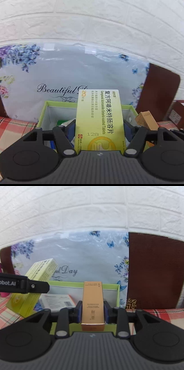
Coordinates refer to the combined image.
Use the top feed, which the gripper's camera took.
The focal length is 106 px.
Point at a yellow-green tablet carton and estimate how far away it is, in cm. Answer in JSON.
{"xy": [99, 117], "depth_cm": 13.3}
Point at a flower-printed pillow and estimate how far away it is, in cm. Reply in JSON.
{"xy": [67, 70], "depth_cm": 25.7}
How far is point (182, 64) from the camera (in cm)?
34.5
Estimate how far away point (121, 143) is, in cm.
11.5
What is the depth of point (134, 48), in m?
0.285
